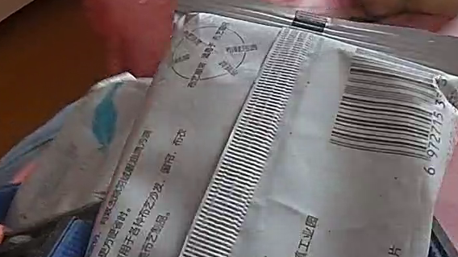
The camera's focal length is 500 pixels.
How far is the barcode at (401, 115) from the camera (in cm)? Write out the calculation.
Actual span ≈ 2.5 cm
Edge pixels: (341, 99), (439, 126)
Apparent span = sqrt((439 - 341)^2 + (126 - 99)^2) = 102 px
Depth = focal length * actual span / apparent span = 500 * 2.5 / 102 = 12.3 cm
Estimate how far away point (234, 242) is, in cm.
9.9
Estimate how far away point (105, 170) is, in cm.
19.4
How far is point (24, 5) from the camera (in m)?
1.659
